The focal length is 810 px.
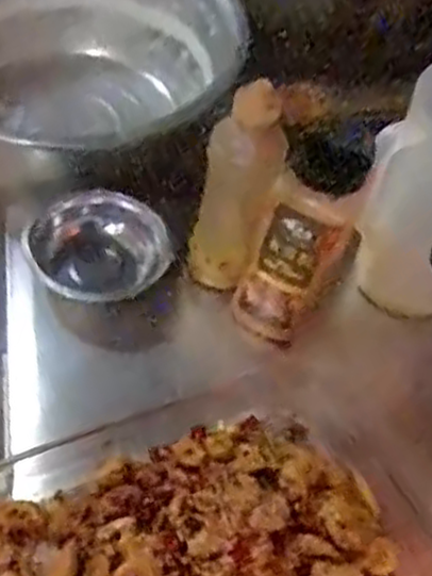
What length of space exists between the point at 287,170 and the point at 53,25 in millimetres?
443

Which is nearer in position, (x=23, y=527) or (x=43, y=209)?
(x=23, y=527)

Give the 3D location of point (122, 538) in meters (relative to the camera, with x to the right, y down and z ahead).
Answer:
(-0.070, 0.189, 0.603)

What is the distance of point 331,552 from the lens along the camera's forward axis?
2.129 feet

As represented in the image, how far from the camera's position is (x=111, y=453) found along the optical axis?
68.5cm

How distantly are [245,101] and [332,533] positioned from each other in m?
0.357

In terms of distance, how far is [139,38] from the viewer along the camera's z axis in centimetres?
103.4

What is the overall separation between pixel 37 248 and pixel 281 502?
0.352 meters

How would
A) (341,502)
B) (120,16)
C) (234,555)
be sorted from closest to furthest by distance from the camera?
(234,555) → (341,502) → (120,16)

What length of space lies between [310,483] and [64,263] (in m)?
0.335

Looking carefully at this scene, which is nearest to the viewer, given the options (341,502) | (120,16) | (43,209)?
(341,502)

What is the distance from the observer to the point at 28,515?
0.634 m

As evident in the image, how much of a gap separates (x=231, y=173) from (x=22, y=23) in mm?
435

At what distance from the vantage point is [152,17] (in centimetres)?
102.0

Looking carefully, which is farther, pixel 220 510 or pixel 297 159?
pixel 297 159

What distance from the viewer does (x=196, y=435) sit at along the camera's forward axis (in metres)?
0.703

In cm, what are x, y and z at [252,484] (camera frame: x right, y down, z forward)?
(2.9, 15.7, 65.0)

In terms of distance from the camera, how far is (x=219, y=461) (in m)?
0.682

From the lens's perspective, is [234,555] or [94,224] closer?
[234,555]

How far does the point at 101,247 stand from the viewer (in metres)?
0.827

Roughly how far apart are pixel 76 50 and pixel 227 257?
409mm

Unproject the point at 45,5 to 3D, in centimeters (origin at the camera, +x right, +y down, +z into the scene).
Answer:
(-20.8, -34.2, 99.2)

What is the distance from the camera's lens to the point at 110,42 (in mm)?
1028
